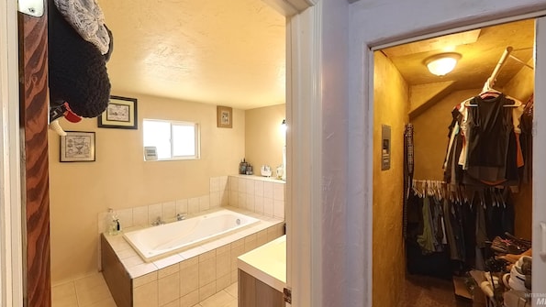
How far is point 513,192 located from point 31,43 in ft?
10.1

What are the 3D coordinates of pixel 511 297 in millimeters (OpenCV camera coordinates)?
(1199, 723, 1195)

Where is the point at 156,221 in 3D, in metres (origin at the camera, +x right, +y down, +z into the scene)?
(-1.58, 0.92, 3.25)

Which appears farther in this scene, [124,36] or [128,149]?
[128,149]

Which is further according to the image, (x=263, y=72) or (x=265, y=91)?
(x=265, y=91)

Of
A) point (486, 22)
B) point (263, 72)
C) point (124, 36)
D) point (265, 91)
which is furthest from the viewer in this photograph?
point (265, 91)

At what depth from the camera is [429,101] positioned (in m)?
2.57

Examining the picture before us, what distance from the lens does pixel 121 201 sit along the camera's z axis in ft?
9.89

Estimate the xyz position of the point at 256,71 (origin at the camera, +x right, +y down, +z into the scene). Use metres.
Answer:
(-0.16, -0.78, 2.25)

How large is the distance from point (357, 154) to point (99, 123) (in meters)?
3.01

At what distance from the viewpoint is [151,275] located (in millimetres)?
2074

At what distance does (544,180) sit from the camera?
0.78 meters

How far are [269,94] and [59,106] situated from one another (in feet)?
9.30

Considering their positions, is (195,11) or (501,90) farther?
(501,90)

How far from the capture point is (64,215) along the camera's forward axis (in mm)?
2633

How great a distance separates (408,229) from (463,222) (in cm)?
50

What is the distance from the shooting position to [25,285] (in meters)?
0.33

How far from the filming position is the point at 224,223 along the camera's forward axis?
363 cm

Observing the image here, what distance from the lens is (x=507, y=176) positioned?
5.78ft

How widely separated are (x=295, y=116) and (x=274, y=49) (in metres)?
1.04

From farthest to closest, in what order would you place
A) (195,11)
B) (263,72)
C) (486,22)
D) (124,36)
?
(263,72)
(124,36)
(195,11)
(486,22)

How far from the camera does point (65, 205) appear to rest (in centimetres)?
264

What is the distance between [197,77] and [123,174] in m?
1.66
